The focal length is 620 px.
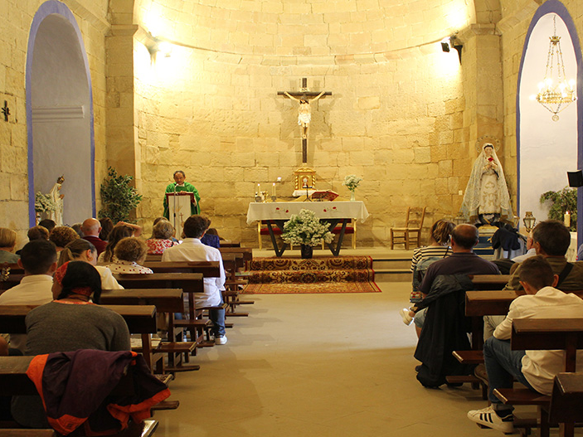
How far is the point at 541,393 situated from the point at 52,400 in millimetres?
2094

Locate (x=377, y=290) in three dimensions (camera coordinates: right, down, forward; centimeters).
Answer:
(120, 100, 856)

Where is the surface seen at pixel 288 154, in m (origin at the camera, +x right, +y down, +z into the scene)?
(-0.07, -1.36, 13.18)

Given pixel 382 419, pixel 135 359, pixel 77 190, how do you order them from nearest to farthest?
pixel 135 359 → pixel 382 419 → pixel 77 190

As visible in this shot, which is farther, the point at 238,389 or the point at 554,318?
the point at 238,389

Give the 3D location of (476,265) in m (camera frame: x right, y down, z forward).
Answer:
(1.24, 0.32, 4.13)

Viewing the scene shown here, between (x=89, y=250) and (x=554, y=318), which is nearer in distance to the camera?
(x=554, y=318)

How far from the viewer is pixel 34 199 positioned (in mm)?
7894

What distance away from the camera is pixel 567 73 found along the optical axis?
10202 mm

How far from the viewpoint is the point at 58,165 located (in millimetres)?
10044

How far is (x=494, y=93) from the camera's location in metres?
10.9

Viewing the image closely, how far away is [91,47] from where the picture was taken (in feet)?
33.1

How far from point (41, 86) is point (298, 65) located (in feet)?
17.6

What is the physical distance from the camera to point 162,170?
39.5ft

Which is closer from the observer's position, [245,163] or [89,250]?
[89,250]

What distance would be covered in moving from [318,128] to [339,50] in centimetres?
167

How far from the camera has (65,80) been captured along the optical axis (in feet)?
32.5

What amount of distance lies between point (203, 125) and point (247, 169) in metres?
1.29

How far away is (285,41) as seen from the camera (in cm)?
1302

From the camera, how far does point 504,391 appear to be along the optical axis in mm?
2880

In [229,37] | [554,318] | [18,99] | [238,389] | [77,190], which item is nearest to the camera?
[554,318]

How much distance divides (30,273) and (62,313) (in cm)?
99

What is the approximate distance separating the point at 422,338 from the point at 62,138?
778cm
